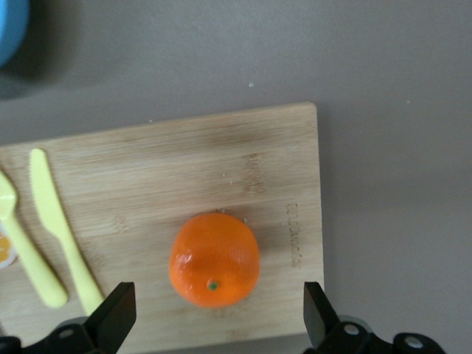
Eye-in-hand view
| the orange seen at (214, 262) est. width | 2.7in |
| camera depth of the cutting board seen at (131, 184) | 9.5in |
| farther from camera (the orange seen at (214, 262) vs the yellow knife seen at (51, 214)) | the yellow knife |
